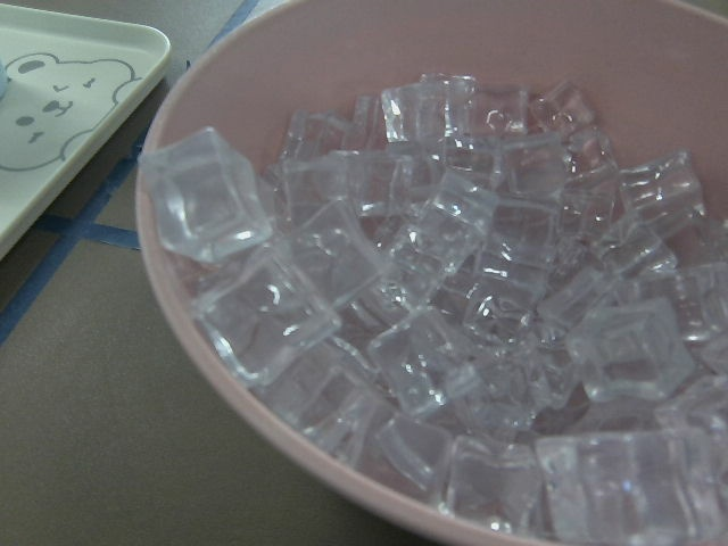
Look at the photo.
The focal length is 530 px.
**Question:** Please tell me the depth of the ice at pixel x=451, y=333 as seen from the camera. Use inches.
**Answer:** Close to 5.7 in.

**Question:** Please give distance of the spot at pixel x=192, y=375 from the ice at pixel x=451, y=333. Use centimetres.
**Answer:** That's roughly 10.7 cm.

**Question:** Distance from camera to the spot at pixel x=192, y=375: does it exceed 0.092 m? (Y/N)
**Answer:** Y

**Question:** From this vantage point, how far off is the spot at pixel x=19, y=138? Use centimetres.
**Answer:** Its depth is about 28.1 cm.

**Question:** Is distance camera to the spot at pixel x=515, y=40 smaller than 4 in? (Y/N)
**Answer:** N

